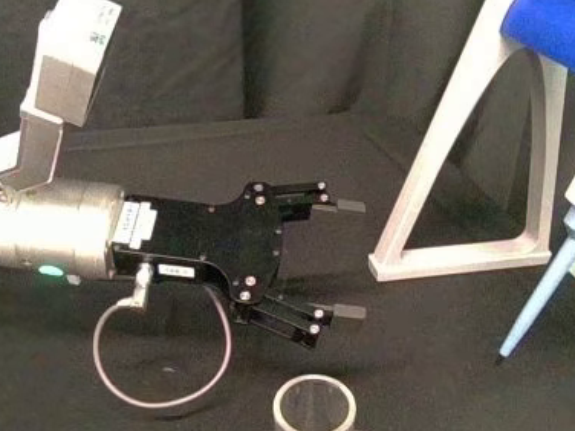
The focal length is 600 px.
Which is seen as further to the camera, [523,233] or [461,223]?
[461,223]

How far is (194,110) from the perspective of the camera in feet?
2.480

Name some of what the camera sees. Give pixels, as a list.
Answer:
- test tube (314,424)

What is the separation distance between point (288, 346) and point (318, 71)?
439 millimetres

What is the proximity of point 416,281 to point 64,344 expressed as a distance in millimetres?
286

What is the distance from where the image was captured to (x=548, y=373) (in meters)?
0.432

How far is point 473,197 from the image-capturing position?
2.084 feet

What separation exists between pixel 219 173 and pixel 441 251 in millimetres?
259

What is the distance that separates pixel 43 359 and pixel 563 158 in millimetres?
660

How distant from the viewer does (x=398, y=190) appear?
0.644 m

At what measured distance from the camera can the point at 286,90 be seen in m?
0.782

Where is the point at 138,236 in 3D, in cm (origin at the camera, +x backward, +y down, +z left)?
(-34.2, 1.2, 8.5)

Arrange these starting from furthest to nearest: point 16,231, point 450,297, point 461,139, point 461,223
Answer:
point 461,139 → point 461,223 → point 450,297 → point 16,231

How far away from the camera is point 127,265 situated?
34.6 cm

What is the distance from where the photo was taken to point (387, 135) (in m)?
0.758

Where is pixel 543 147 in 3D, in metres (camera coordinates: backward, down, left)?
(-0.485, -0.053, -0.201)

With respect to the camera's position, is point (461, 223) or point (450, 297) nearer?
point (450, 297)

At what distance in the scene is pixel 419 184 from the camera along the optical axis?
474 mm
